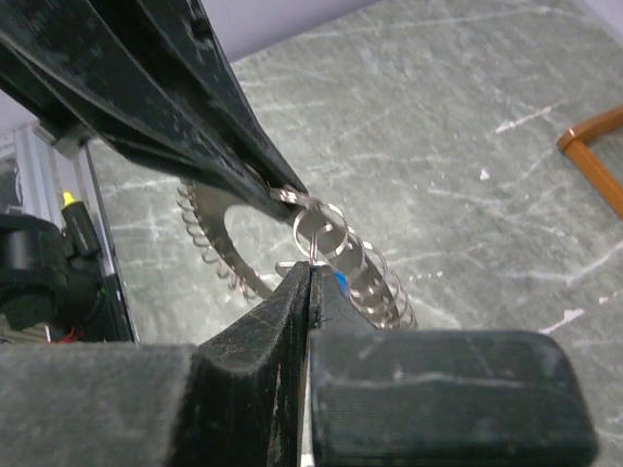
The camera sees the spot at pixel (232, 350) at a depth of three inches.
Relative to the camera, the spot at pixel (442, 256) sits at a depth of eighteen inches.
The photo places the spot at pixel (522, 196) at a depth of nineteen inches.
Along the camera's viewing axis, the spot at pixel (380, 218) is nineteen inches out.
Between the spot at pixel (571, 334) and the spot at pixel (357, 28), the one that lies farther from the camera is the spot at pixel (357, 28).
